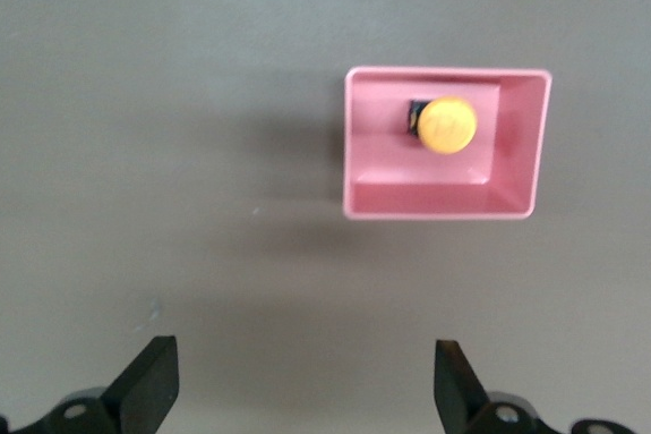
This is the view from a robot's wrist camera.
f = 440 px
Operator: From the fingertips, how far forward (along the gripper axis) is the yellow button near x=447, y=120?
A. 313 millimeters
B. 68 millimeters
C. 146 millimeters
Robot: C.
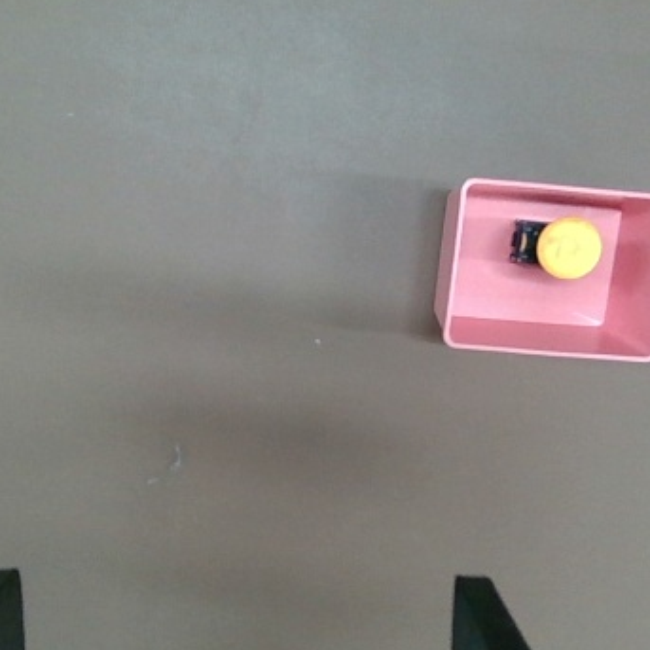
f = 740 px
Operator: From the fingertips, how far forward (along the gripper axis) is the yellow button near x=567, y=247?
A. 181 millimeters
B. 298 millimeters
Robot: B.
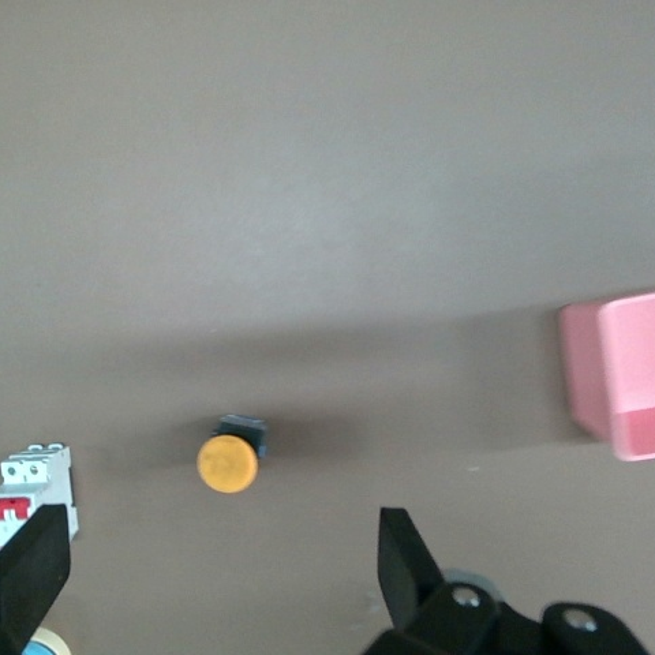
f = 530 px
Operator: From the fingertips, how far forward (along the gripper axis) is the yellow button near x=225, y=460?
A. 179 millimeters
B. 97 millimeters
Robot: A.
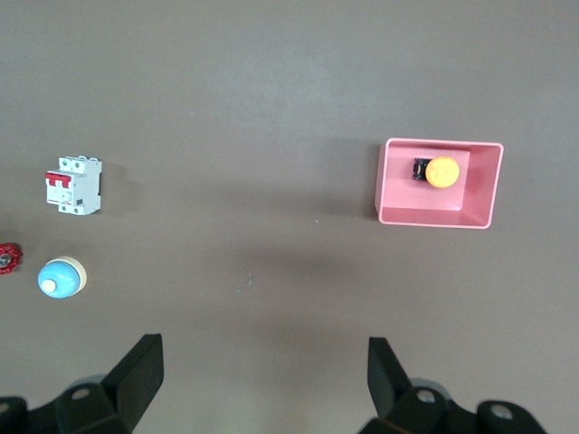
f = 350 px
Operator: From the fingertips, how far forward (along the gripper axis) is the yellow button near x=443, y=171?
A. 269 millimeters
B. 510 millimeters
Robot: A.
